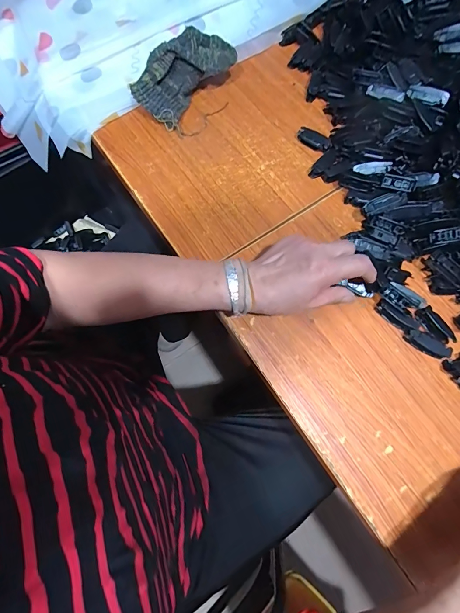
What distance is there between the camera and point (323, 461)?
1.152 ft

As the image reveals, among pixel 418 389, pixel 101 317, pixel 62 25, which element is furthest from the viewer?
pixel 62 25

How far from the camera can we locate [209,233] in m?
0.416

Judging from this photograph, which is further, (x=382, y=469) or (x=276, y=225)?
(x=276, y=225)

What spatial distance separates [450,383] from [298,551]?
526 millimetres

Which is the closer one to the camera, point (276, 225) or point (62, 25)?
point (276, 225)

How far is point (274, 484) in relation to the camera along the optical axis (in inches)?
16.85

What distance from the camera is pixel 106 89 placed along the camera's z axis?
45.3cm

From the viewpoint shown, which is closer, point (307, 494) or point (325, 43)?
point (307, 494)

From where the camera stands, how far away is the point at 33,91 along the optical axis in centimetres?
48.4

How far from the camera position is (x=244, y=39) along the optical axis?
0.480 m

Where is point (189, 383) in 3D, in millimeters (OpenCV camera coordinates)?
(-116, 218, 928)

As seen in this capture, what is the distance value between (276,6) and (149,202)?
0.376 meters

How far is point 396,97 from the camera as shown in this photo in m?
0.419

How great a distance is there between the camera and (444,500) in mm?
355

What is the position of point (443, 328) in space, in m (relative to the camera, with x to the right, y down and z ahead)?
(0.247, 0.025, 0.381)

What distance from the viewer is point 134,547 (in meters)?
0.245

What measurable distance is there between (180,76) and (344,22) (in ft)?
0.856

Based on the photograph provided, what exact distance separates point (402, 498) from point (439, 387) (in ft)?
0.408

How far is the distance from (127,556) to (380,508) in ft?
0.821

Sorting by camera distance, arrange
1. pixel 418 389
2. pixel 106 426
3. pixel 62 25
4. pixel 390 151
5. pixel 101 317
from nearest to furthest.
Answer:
pixel 106 426
pixel 101 317
pixel 418 389
pixel 390 151
pixel 62 25

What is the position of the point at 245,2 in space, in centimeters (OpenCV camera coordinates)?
(2.3, -46.4, 47.0)

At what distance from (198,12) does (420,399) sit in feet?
2.006
